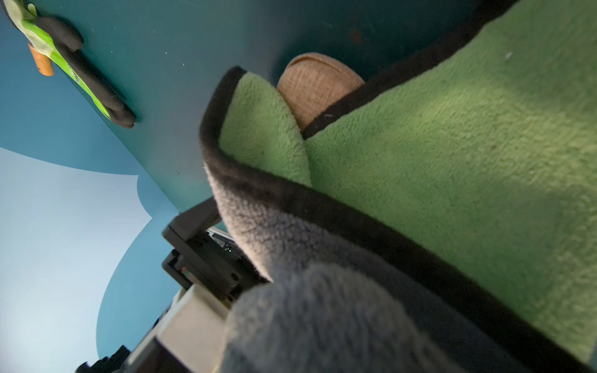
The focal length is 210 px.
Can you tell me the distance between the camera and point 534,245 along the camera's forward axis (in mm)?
65

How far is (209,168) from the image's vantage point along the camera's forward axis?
76 millimetres

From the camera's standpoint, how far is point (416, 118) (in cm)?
8.0

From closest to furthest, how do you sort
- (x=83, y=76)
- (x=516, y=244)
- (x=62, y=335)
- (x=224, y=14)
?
(x=516, y=244), (x=224, y=14), (x=83, y=76), (x=62, y=335)

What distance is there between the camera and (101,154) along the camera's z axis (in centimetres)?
54.1

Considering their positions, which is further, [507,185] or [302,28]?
[302,28]

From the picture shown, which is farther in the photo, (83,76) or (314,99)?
(83,76)

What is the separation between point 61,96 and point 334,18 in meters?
0.679

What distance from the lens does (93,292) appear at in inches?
22.44

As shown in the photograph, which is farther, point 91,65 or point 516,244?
point 91,65

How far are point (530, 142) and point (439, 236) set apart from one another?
3.8 cm

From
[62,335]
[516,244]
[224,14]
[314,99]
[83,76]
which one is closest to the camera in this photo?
[516,244]

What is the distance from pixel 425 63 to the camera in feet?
0.264

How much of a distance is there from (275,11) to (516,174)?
13.2 centimetres

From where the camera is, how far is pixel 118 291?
2.009 feet

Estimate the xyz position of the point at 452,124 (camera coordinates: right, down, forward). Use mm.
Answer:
(55, -19, 74)

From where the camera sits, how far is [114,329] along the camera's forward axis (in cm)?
62.0

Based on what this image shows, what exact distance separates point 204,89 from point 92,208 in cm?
58.2

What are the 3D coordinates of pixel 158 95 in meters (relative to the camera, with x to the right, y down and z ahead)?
(-0.169, -0.099, 0.254)

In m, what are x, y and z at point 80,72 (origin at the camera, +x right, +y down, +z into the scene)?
(-0.323, -0.154, 0.312)

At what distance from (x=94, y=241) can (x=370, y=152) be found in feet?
2.475

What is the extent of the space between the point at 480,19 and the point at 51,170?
2.476ft

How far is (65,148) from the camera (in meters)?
0.494
